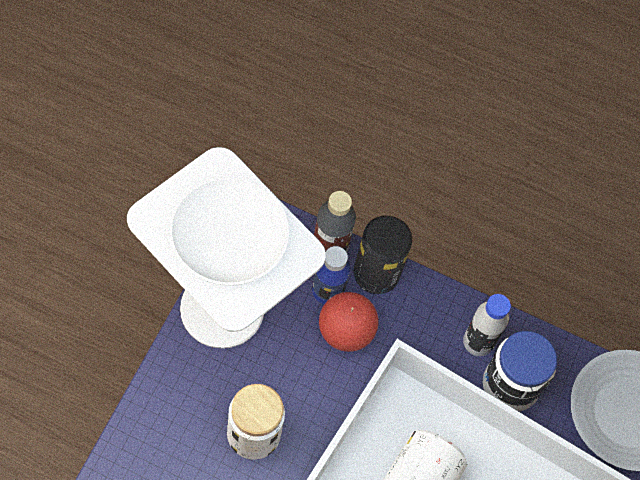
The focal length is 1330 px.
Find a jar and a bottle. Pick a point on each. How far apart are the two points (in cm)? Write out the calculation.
Jar: pixel (520, 369), depth ≈ 169.5 cm
Bottle: pixel (335, 221), depth ≈ 175.4 cm
Difference across the image ≈ 30.3 cm
Depth difference = 175.4 − 169.5 = 5.9 cm
Total distance = √(difference across the image² + depth difference²) = √(30.3² + 5.9²) = 30.9 cm
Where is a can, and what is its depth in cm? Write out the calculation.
Position in the image: (382, 254)
Opposite edges: (359, 247), (405, 262)
Size in the image = √((405 − 359)² + (262 − 247)²) = 48 px
Real size ≈ 6.4 cm
Depth = focal length × real size / size in the image = 1330 × 6.4 / 48 = 177.3 cm
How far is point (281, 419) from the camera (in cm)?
164.6
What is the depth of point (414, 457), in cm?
166.6
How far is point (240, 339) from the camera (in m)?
1.789
